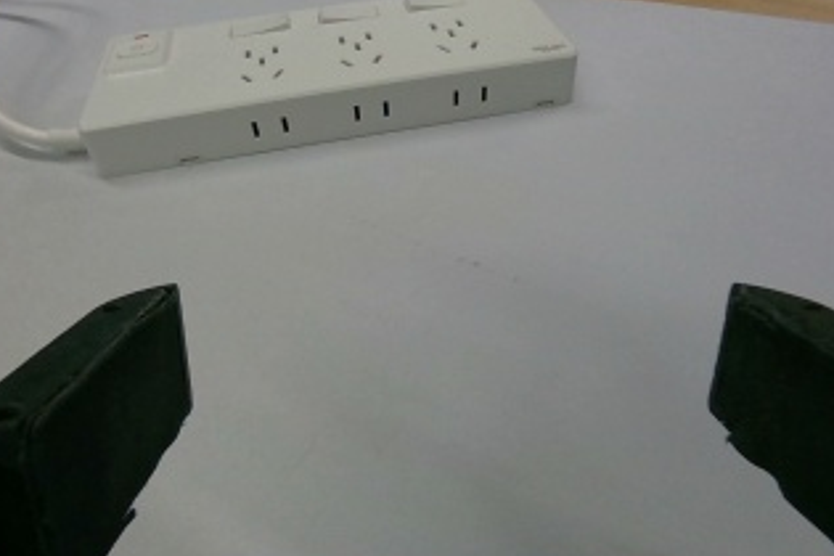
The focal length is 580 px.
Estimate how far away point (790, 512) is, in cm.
13.6
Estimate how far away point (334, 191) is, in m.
0.23
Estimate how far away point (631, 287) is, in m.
0.19
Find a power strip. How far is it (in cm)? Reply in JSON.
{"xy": [329, 72], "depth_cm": 24.8}
